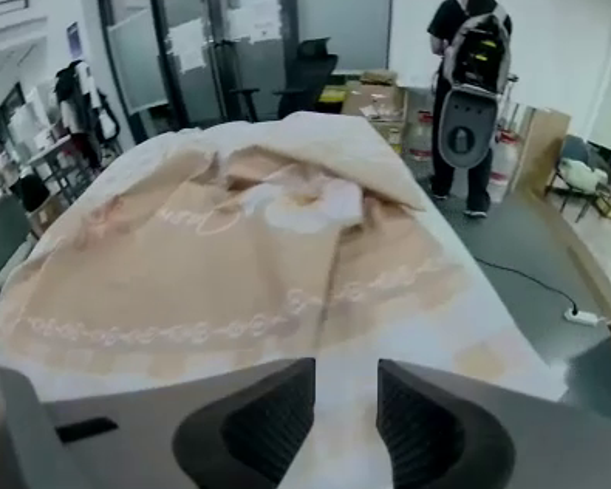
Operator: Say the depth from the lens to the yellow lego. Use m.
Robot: I can't find the yellow lego in this picture.
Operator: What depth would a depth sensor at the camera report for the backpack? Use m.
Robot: 0.90 meters
